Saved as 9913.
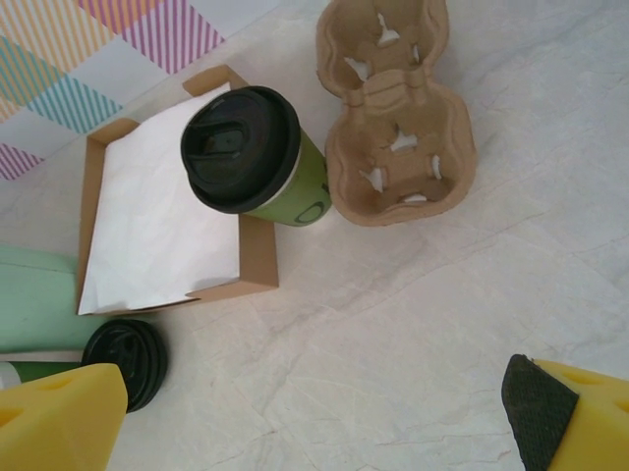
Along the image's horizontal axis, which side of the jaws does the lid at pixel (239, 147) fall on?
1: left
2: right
1

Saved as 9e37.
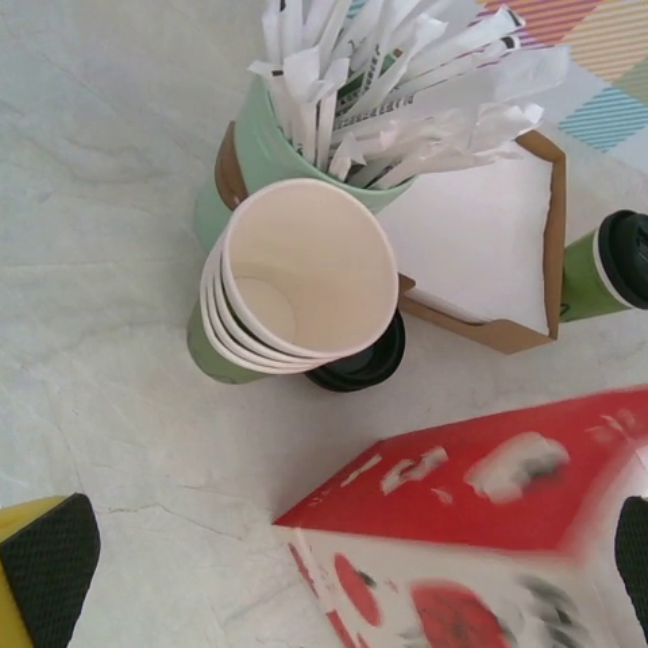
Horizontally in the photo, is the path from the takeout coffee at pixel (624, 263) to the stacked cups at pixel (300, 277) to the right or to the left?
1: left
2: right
1

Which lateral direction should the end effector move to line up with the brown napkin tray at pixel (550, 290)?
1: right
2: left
1

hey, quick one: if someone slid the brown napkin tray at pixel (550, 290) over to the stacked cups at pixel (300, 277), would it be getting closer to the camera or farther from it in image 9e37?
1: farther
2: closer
2

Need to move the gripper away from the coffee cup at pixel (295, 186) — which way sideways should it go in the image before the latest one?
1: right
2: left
1

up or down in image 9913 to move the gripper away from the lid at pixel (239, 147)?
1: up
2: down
2

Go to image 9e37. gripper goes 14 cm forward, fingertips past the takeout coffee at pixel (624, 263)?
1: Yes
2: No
2

